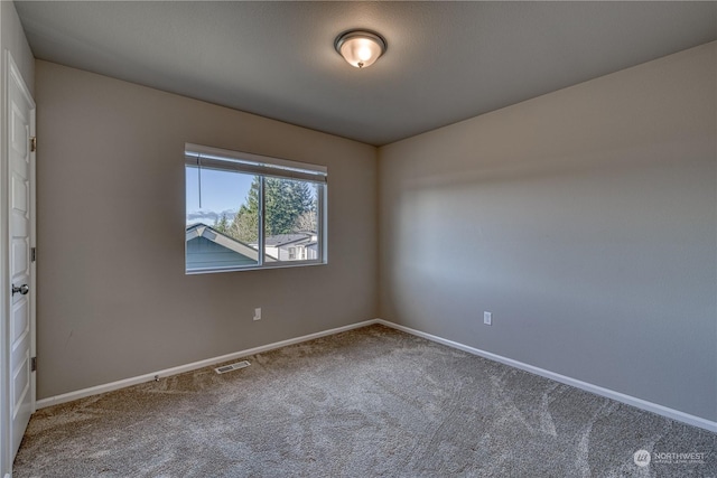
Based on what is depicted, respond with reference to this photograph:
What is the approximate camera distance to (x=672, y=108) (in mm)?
2195

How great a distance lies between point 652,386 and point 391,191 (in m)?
2.99

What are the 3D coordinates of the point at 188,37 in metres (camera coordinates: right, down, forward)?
(-1.03, -1.22, 2.01)

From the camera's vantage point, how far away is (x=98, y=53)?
86.0 inches

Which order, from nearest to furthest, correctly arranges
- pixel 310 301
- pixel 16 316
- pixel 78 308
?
1. pixel 16 316
2. pixel 78 308
3. pixel 310 301

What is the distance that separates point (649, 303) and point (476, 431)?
58.9 inches

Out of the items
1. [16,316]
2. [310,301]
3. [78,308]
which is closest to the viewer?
[16,316]

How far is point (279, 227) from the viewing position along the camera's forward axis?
3588mm

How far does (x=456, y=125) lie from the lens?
3.49 m

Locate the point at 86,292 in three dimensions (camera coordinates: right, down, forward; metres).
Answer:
(-2.00, 0.39, 2.45)

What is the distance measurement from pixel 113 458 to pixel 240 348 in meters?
1.45

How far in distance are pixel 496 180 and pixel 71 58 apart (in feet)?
11.3

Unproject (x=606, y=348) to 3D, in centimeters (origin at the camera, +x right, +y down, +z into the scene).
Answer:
(186, 82, 249)

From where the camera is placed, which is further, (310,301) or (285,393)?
(310,301)

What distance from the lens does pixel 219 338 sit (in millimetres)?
3096

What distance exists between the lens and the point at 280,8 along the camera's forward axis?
176 cm

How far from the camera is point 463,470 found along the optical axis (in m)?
1.72

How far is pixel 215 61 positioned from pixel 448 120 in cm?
222

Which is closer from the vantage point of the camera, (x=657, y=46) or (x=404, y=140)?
(x=657, y=46)

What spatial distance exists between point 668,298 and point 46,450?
3.91m

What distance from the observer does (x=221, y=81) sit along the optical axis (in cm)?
257

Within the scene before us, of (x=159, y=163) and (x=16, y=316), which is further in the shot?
(x=159, y=163)

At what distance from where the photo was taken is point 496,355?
10.4 ft
